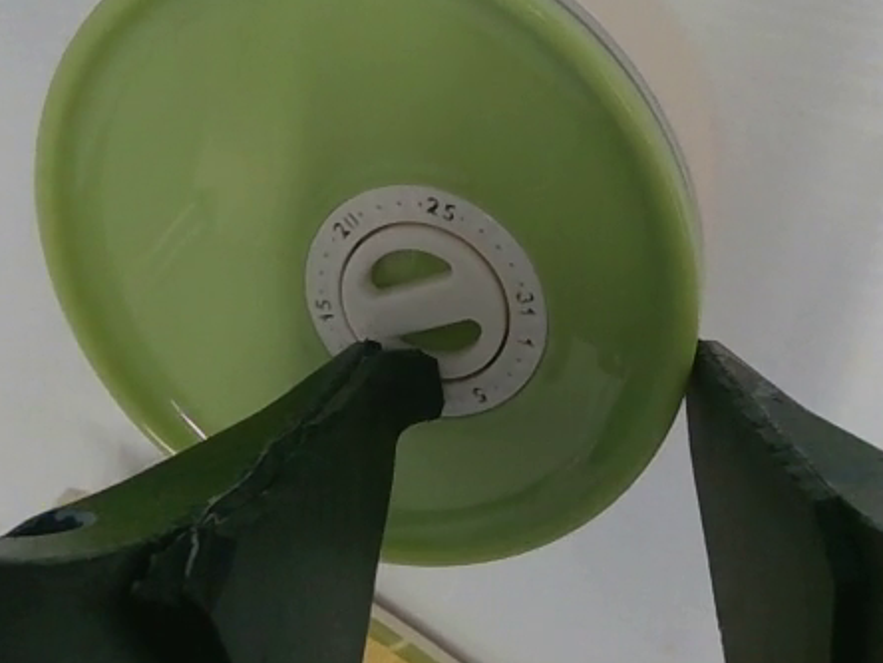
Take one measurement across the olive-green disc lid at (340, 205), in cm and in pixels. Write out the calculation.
Actual size ≈ 11.2 cm
Edges: (61, 64), (683, 378)
Apparent size = sqrt((683 - 61)^2 + (378 - 64)^2) = 697 px
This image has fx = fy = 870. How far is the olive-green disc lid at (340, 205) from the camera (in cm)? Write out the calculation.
Distance = focal length * actual size / apparent size = 870 * 11.2 / 697 = 14.0 cm
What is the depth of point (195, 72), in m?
0.137
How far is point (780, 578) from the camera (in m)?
0.088
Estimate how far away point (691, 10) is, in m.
0.178
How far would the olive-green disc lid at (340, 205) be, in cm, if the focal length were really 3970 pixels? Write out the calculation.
Distance = focal length * actual size / apparent size = 3970 * 11.2 / 697 = 63.8 cm
